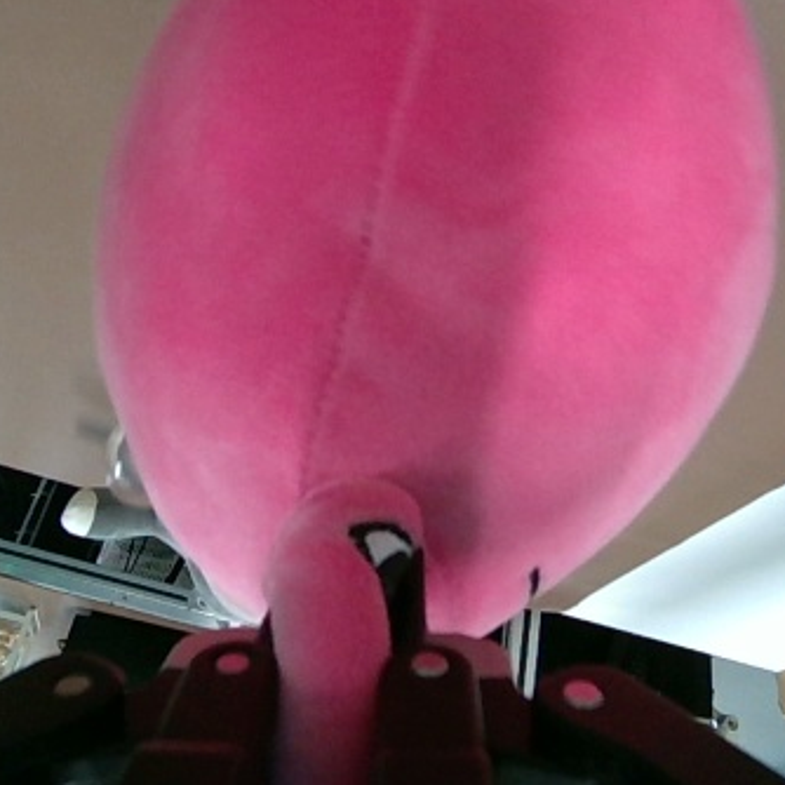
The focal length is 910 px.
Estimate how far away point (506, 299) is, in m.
0.150
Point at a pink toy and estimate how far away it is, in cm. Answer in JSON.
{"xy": [435, 269], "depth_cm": 14.9}
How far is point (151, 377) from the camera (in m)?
0.159
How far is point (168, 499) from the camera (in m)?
0.162
